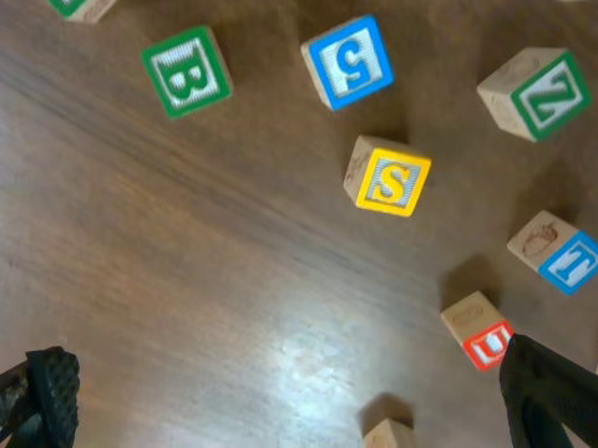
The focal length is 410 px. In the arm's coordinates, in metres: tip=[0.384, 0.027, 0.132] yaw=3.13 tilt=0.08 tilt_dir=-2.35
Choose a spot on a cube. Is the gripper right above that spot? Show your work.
Cube: at (535, 93)
Going straight down, the gripper lands at: (261, 186)
Gap right in the image ≈ 0.123 m
Gap up in the image ≈ 0.053 m
Image right, in the arm's axes = (cos(yaw), sin(yaw)) = (cos(3.13), sin(3.13)) = (-1.000, 0.012)
Image up, in the arm's axes = (-sin(yaw), cos(yaw)) = (-0.012, -1.000)
Move = gap right * image right + gap up * image up = 0.123 * (-1.000, 0.012) + 0.053 * (-0.012, -1.000) = (-0.124, -0.052) m
Target = tip + move = (0.384, 0.027) + (-0.124, -0.052) = (0.260, -0.025) m
Distance to move = sqrt((-0.124)^2 + (-0.052)^2) = 0.134 m
Lined up (within 0.02 m)? 0.134 >= 0.02, so no
